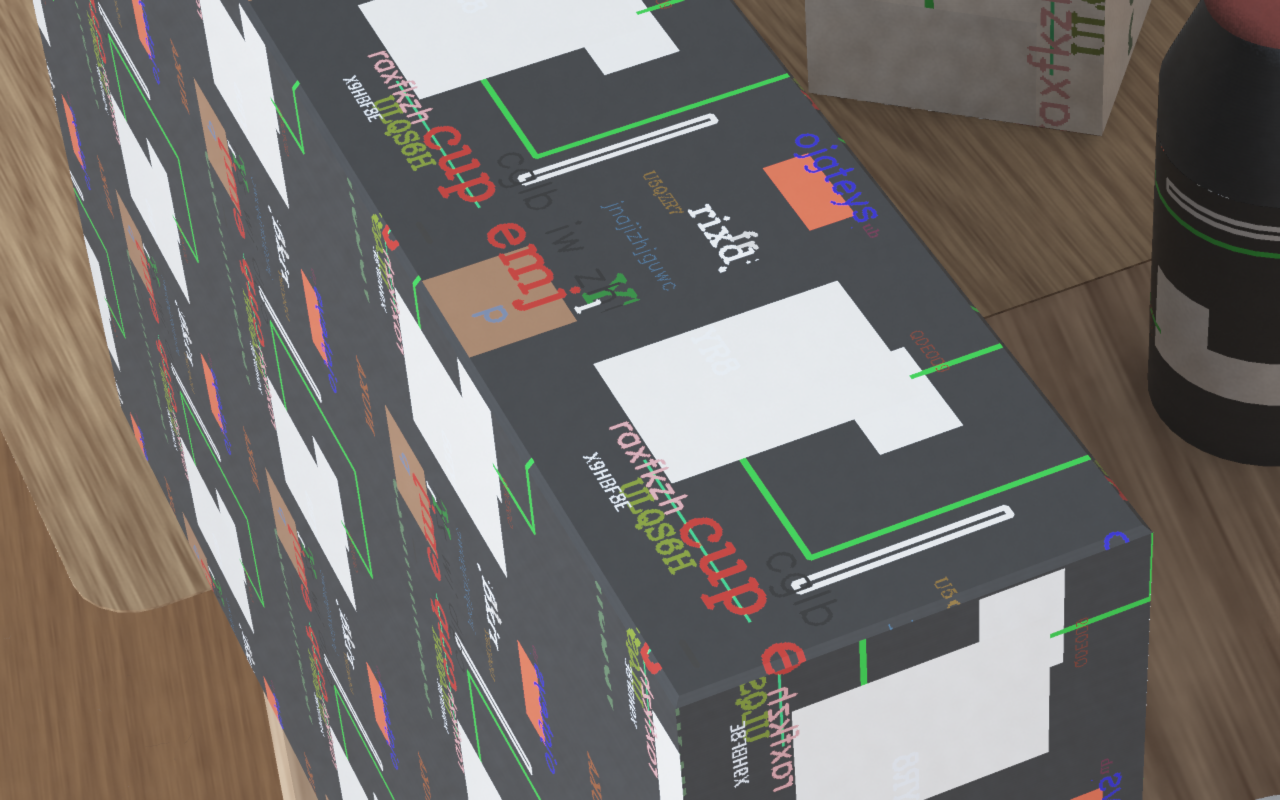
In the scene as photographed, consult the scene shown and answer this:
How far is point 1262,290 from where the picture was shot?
2.093 ft

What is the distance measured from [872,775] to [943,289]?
57 mm

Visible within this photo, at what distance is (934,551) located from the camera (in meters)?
0.384

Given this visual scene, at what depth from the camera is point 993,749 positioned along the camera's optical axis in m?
0.397

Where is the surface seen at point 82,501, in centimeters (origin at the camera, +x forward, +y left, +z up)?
(67.8, 10.1, -1.8)

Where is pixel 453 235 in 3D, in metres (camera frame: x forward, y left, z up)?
(0.426, 0.021, 0.019)

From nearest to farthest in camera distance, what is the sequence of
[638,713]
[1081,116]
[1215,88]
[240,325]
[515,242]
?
[638,713] → [515,242] → [240,325] → [1215,88] → [1081,116]

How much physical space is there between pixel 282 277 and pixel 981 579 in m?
0.146

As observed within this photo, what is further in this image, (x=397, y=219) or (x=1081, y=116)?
(x=1081, y=116)

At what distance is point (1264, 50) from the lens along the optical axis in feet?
2.013

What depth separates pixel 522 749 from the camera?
1.472ft

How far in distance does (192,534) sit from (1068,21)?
7.77 inches

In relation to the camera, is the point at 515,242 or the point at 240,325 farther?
the point at 240,325

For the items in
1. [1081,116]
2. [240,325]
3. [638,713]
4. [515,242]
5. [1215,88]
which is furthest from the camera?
[1081,116]

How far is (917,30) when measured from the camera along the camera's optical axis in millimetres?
731

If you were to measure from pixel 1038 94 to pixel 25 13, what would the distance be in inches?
8.54

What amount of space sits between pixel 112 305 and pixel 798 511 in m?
0.294

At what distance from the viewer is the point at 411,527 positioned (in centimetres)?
46.9

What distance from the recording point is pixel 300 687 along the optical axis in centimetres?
59.9

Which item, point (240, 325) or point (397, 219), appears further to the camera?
point (240, 325)

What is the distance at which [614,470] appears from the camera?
15.58 inches

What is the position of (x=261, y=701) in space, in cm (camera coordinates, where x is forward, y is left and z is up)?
(183.6, 18.6, -14.8)

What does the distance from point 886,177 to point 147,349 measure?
0.545 feet
